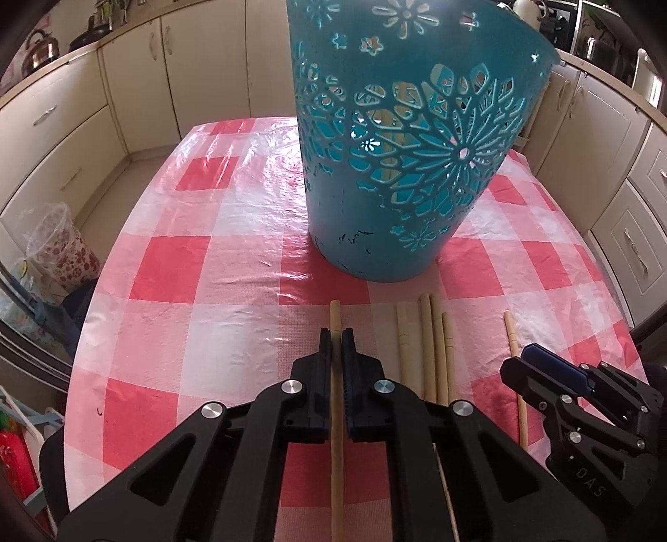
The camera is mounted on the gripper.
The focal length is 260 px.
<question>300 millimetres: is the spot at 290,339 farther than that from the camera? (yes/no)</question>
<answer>No.</answer>
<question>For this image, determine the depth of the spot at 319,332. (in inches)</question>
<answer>It's roughly 5.5 inches from the lens.</answer>
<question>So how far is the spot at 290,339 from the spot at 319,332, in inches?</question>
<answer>It's about 0.7 inches.</answer>
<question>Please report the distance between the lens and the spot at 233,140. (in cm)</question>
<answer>Somewhere near 25.5 centimetres.</answer>
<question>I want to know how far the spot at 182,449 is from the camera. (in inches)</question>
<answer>Roughly 2.0 inches.</answer>
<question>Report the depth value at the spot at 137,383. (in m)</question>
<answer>Depth: 0.106 metres.</answer>
